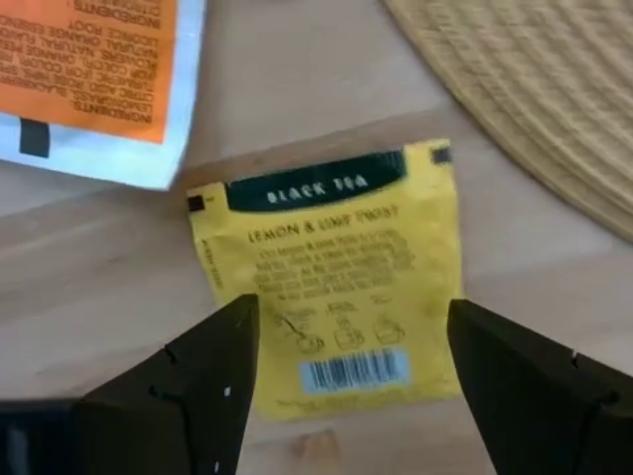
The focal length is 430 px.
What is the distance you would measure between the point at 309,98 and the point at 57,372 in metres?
0.111

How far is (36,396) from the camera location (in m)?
0.133

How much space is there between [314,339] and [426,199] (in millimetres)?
49

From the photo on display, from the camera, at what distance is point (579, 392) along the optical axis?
0.202ft

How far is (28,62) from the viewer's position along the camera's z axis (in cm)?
9.4

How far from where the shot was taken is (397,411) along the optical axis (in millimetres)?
138

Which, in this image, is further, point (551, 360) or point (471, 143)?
point (471, 143)

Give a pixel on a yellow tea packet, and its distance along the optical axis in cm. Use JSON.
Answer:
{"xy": [330, 276], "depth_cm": 11.2}

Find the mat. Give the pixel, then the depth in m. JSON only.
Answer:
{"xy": [580, 107], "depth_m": 0.101}

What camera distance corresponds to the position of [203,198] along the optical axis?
0.106m

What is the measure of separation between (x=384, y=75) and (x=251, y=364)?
7.2 cm

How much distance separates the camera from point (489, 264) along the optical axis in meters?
0.117

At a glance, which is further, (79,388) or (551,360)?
(79,388)

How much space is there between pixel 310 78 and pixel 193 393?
7.1cm

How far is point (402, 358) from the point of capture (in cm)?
12.2

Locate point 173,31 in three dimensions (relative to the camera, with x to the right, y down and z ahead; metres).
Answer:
(-0.030, -0.044, 0.091)

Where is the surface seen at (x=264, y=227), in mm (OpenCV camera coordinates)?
(-13, -3, 108)

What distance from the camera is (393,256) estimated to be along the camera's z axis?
0.109 m

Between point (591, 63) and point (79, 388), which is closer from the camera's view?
point (591, 63)
